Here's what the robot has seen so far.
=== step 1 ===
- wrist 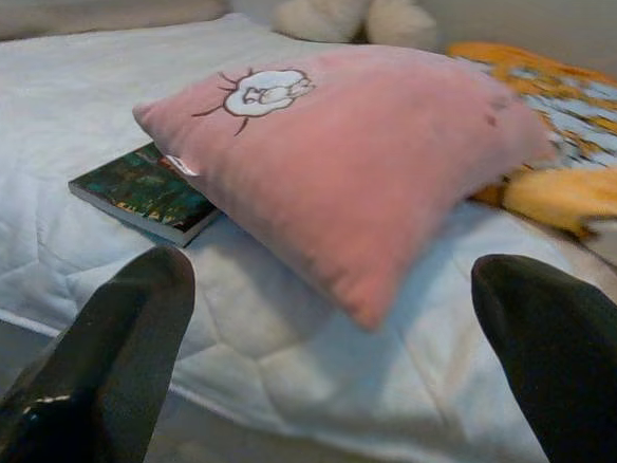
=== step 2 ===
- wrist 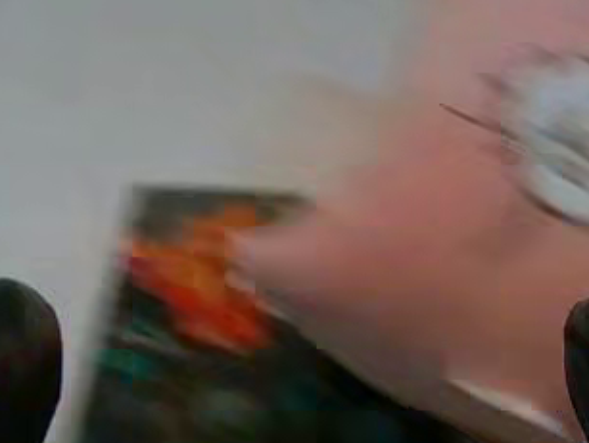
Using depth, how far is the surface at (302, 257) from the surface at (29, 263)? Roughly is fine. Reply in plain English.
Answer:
~169 millimeters
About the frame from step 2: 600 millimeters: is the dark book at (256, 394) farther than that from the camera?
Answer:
no
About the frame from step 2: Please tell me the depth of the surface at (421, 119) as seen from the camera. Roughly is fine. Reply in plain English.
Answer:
Around 261 millimeters.
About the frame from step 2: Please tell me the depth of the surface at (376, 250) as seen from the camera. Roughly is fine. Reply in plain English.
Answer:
Roughly 233 millimeters from the viewpoint.
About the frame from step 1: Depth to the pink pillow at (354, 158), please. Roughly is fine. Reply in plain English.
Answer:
Roughly 275 millimeters.
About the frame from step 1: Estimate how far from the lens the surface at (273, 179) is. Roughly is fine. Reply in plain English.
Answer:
Depth: 274 millimeters.
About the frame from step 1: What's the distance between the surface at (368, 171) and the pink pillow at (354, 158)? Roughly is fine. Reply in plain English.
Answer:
Just about 13 millimeters.
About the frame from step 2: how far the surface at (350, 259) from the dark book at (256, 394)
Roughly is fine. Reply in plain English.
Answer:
~86 millimeters
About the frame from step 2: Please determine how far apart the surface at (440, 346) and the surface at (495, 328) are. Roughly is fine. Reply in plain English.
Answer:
Looks like 17 millimeters.
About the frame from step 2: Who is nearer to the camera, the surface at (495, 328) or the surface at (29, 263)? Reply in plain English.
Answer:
It looks like the surface at (495, 328) is nearer.
